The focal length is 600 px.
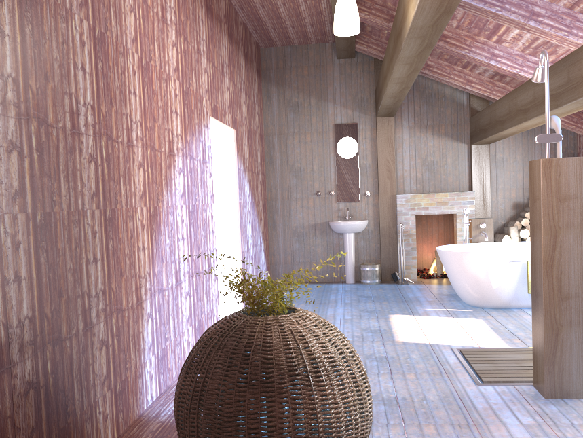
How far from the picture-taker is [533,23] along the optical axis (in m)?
5.29

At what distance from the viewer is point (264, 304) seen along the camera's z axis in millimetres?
2839

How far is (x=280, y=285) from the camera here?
9.65 ft

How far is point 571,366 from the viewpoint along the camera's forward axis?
3715 millimetres

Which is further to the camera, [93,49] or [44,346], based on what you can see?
[93,49]

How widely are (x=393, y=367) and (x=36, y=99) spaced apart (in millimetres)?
3155

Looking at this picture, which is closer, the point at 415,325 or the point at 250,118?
the point at 415,325

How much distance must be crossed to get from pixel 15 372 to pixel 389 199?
7.25 m

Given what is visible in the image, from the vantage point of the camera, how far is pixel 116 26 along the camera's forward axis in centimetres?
361

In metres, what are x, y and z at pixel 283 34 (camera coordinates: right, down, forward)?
(-0.12, -2.61, 8.62)

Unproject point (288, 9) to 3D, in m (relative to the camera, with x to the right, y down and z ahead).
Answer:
(-0.04, -2.58, 7.47)

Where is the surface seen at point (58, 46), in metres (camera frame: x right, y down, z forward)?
(-1.11, -0.82, 2.87)

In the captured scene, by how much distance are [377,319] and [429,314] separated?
1.98ft

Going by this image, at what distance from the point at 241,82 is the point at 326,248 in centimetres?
298

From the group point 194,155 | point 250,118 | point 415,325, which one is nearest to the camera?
point 194,155

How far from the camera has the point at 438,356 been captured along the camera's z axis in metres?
4.81

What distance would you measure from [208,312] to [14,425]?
3.18 metres

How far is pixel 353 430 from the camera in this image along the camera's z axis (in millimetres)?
2632

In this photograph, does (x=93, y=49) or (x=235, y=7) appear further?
(x=235, y=7)

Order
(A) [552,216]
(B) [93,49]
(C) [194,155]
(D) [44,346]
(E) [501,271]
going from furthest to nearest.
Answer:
1. (E) [501,271]
2. (C) [194,155]
3. (A) [552,216]
4. (B) [93,49]
5. (D) [44,346]

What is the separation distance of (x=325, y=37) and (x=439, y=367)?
5797 millimetres

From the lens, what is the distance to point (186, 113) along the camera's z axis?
16.6 ft

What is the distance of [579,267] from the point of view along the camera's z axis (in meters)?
3.69
